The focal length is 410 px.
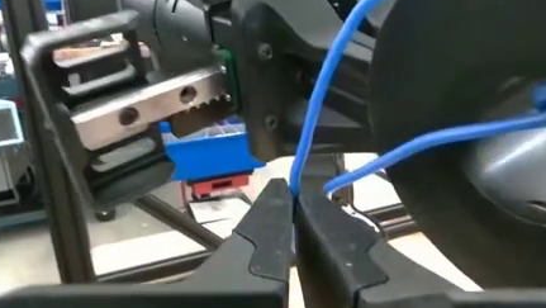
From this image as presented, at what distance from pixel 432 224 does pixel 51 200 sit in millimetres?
476

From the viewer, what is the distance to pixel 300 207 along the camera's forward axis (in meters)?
0.090

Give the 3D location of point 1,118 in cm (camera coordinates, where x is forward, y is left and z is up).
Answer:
(187.8, 129.6, 16.8)

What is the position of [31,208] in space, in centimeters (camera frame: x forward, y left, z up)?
(218.1, 132.1, -29.7)

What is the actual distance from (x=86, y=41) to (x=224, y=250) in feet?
0.252

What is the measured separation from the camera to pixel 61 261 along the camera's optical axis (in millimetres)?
489

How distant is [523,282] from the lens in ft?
0.242

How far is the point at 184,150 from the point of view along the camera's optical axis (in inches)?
75.14

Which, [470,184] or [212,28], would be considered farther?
[212,28]

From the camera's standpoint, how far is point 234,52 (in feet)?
0.405

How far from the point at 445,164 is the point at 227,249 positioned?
44 millimetres

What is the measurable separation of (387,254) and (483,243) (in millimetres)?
22

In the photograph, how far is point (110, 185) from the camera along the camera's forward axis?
123 mm

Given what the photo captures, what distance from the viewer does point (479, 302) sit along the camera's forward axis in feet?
0.121

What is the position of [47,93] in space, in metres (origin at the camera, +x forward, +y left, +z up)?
(0.103, 0.059, 0.016)

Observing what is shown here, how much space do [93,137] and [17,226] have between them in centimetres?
261.7

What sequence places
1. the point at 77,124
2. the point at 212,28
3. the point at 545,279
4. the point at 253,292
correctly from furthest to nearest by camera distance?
the point at 212,28, the point at 77,124, the point at 545,279, the point at 253,292

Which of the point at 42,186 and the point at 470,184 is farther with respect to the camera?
the point at 42,186

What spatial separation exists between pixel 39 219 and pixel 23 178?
0.282 m

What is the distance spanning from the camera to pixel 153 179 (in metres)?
0.131

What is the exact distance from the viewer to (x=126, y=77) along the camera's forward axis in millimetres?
121

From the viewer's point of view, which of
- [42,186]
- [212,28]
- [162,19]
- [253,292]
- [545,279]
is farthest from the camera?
[42,186]

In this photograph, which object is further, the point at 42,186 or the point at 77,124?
the point at 42,186
